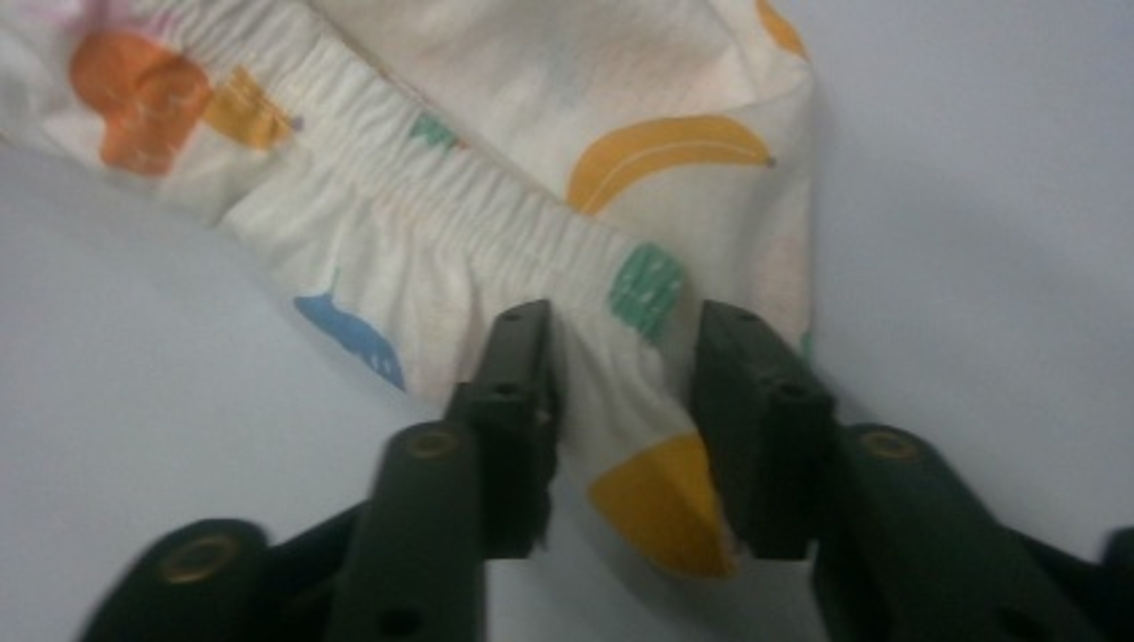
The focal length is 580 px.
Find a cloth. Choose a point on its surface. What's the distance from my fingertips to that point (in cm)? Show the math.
Where the fingertips would meet: pixel (612, 354), depth ≈ 11.2 cm
Cloth: pixel (215, 102), depth ≈ 11.1 cm
Forward = object depth - fingertip depth = 11.1 - 11.2 = -0.1 cm
Right of the fingertips ≈ -7.6 cm
Down from the fingertips ≈ -4.8 cm
Distance = √(forward² + right² + down²) = √((-0.1)² + (-7.6)² + (-4.8)²) = 9.0 cm
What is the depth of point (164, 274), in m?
0.136
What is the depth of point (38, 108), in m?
0.116
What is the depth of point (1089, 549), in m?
0.093
